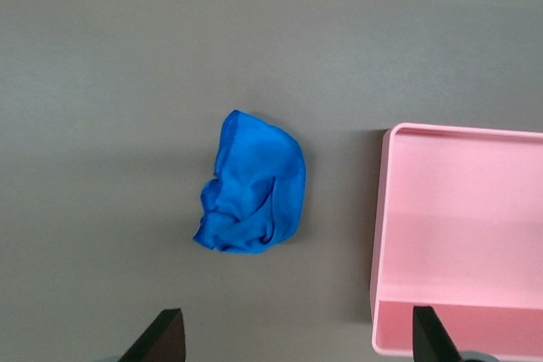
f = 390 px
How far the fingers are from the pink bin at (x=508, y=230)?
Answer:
Something like 406 mm.
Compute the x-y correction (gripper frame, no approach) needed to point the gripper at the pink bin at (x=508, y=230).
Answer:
The gripper should go 246 mm to the right and 51 mm down.
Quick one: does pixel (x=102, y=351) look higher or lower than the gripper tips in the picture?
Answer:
Pixel (x=102, y=351) is lower in the picture.
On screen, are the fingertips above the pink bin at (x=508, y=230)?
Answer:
No.
